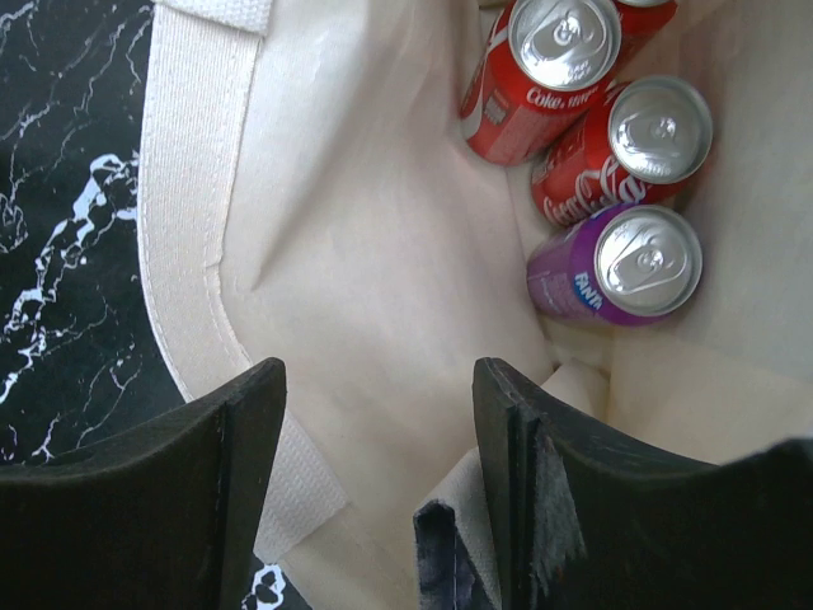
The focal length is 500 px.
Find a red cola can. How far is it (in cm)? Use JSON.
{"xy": [633, 151], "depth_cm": 24.7}
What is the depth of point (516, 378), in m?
0.123
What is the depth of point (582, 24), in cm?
24.0
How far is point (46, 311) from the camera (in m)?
0.333
